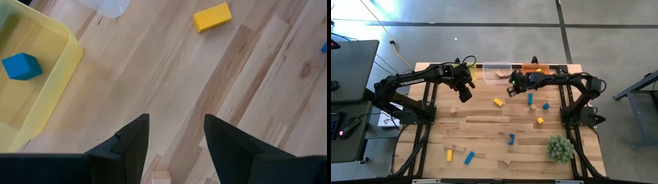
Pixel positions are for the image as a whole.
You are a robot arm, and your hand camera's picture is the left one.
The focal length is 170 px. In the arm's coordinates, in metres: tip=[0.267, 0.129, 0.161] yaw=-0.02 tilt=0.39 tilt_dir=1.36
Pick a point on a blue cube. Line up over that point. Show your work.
Blue cube: pixel (22, 67)
Spot straight below the gripper: (162, 109)
Error right in the image ≈ -0.202 m
Error up in the image ≈ 0.063 m
Image right, in the arm's axes = (cos(yaw), sin(yaw)) = (cos(-0.02), sin(-0.02)) = (1.000, -0.020)
Image up, in the arm's axes = (-sin(yaw), cos(yaw)) = (0.020, 1.000)
Move = error right * image right + error up * image up = -0.202 * (1.000, -0.020) + 0.063 * (0.020, 1.000) = (-0.201, 0.067) m
New position = tip + move = (0.267, 0.129) + (-0.201, 0.067) = (0.066, 0.196) m
Length of the move = sqrt((-0.201)^2 + 0.067^2) = 0.212 m
Lined up before the move (within 0.02 m)? 0.212 >= 0.02, so no
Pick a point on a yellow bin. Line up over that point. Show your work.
Yellow bin: pixel (67, 51)
Spot straight below the gripper: (162, 109)
Error right in the image ≈ -0.128 m
Error up in the image ≈ 0.078 m
Image right, in the arm's axes = (cos(yaw), sin(yaw)) = (cos(-0.02), sin(-0.02)) = (1.000, -0.020)
Image up, in the arm's axes = (-sin(yaw), cos(yaw)) = (0.020, 1.000)
Move = error right * image right + error up * image up = -0.128 * (1.000, -0.020) + 0.078 * (0.020, 1.000) = (-0.126, 0.081) m
New position = tip + move = (0.267, 0.129) + (-0.126, 0.081) = (0.141, 0.210) m
Length of the move = sqrt((-0.126)^2 + 0.081^2) = 0.150 m
Lined up before the move (within 0.02 m)? 0.150 >= 0.02, so no
